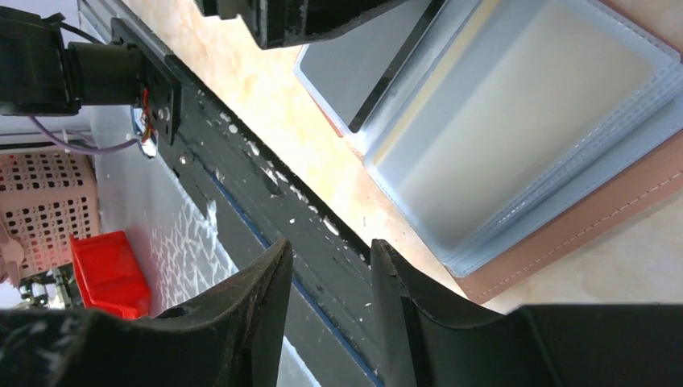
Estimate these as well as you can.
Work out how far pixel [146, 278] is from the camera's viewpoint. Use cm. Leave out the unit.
57.2
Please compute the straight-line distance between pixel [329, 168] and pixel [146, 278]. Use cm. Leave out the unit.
50.4
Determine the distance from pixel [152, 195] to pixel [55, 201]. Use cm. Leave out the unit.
40.0
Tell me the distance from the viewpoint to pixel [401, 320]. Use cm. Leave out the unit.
8.3
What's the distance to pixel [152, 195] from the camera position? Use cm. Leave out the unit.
46.1
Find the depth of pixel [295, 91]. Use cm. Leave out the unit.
21.6
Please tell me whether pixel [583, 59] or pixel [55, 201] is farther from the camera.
pixel [55, 201]
